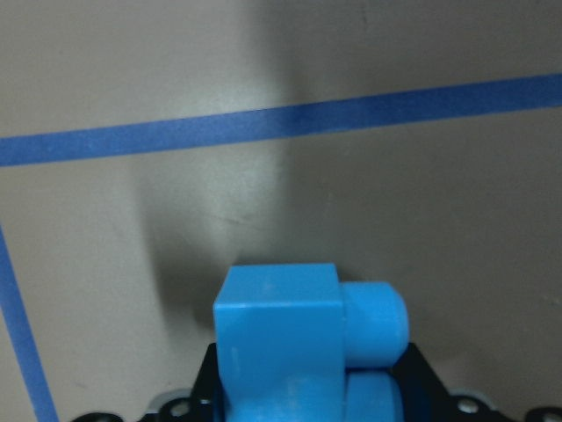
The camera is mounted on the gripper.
Could you estimate how far pixel column 500, row 134 is from the camera, in cm?
Answer: 13.1 centimeters
What's the range from the camera to pixel column 525, row 343, in cm?
Answer: 15.0 centimeters
which is deeper pixel column 275, row 46 or pixel column 47, row 409
Answer: pixel column 47, row 409
Pixel column 270, row 314 is it farther from camera than pixel column 377, row 234? Yes or no?
Answer: no
Judging from the image, how far is pixel column 47, row 409 from pixel column 334, row 70, in cm?
Answer: 17.7 centimeters
